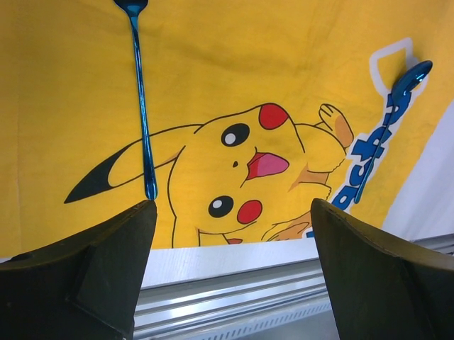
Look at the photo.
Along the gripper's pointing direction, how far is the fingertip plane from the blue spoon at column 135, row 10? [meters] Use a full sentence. In the gripper's forward direction, the gap from the tips to the blue spoon at column 135, row 10 measures 0.126 m.
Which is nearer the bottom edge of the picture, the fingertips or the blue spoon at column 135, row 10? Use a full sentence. The fingertips are closer to the bottom edge than the blue spoon at column 135, row 10.
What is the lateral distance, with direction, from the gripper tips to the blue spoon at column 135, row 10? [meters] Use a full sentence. The lateral offset of the blue spoon at column 135, row 10 from the gripper fingertips is 0.069 m to the left.
